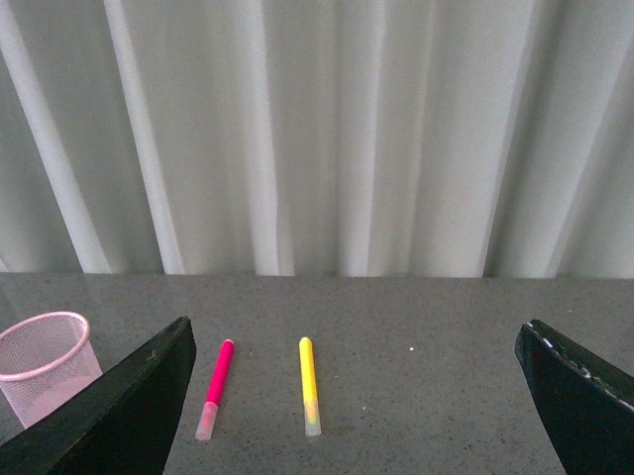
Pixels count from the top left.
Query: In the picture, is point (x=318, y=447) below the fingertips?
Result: yes
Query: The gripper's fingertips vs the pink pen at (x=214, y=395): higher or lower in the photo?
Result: higher
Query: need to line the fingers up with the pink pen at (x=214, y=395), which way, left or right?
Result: left
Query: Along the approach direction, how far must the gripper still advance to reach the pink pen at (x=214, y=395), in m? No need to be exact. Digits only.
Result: 0.21
